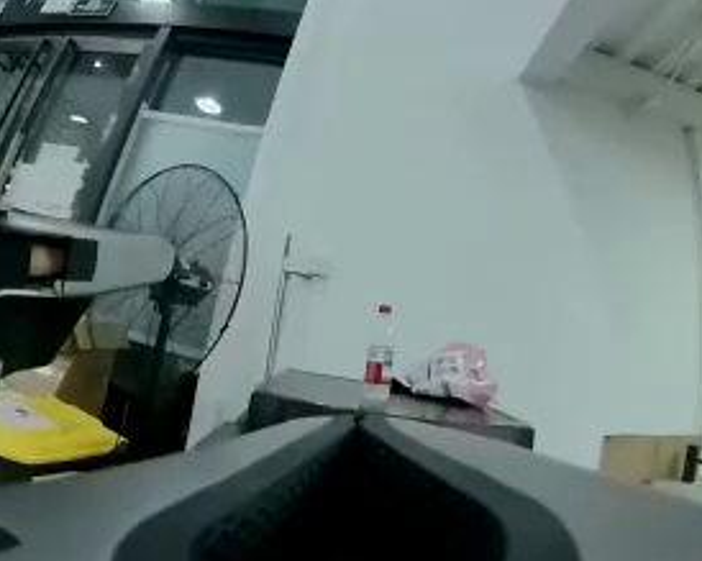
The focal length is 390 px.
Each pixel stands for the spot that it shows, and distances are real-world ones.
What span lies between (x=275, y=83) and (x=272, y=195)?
0.961 metres

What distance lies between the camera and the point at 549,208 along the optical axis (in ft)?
5.260

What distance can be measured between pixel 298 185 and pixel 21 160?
1.830m

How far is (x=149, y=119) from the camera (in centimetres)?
196.5

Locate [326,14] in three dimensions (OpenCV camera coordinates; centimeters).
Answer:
(-13.4, -135.8, 170.8)

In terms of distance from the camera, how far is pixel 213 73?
2.097 m

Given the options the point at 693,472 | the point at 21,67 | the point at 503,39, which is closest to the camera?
the point at 693,472

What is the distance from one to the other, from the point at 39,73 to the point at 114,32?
0.571m

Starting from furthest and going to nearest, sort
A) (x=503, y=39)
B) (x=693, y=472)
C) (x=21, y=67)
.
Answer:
(x=21, y=67) → (x=503, y=39) → (x=693, y=472)

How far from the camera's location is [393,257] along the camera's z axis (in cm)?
155.3

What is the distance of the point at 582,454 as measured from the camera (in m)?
1.473

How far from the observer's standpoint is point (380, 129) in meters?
1.624

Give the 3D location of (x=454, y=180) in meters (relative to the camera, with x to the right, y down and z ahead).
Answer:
(0.451, -0.429, 1.603)

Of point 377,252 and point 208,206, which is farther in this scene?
point 208,206

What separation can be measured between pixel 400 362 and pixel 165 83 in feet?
6.871

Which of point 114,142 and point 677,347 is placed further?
point 114,142

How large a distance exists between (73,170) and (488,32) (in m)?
2.422

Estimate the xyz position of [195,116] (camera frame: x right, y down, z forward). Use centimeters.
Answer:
(-90.6, -93.1, 203.2)

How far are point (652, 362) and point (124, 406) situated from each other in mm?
2408

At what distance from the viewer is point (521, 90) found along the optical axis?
1.680 metres

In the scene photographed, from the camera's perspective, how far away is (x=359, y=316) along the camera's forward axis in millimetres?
1518

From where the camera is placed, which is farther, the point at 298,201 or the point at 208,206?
the point at 208,206

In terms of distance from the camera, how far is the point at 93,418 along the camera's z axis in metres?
1.043
